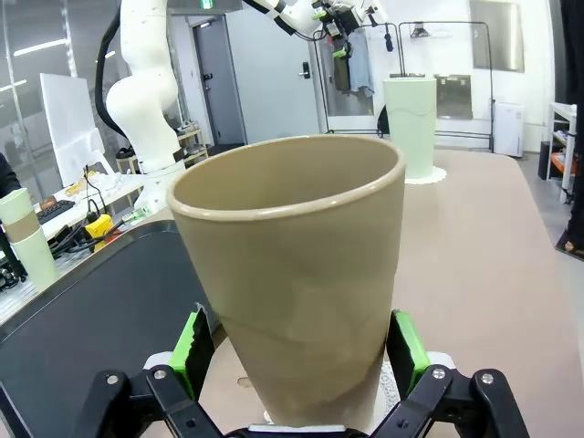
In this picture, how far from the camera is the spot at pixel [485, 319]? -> 0.229m
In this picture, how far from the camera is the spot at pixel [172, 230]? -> 0.446m
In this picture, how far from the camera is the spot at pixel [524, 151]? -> 3.104m
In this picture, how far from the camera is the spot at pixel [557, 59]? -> 2.437m
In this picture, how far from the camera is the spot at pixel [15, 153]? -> 2.141m
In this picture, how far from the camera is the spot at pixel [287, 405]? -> 0.117m
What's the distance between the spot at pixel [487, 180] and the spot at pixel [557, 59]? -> 3.642m
